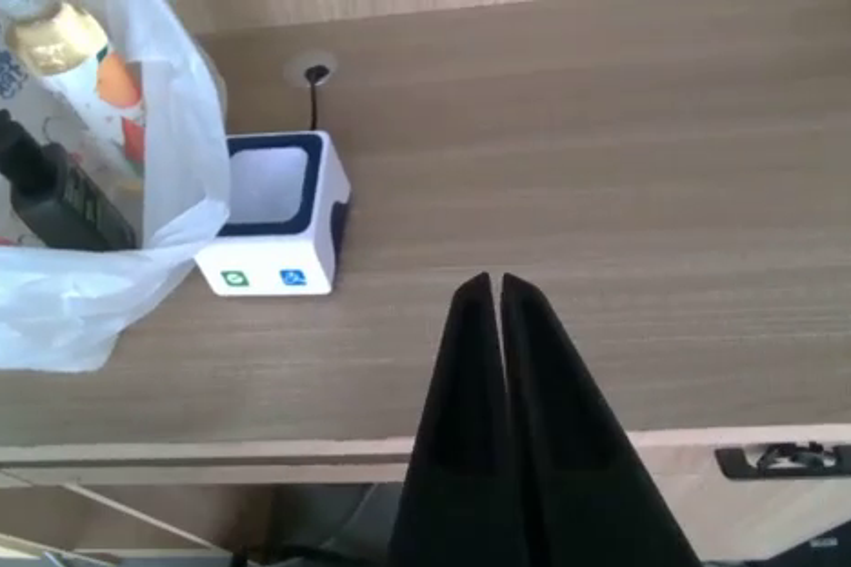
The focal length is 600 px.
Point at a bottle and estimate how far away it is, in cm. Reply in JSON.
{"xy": [64, 208], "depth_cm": 40.8}
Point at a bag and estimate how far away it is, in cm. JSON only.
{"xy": [22, 308], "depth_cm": 34.9}
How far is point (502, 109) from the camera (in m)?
0.53
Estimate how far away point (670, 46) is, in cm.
55.8
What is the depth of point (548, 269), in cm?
43.6
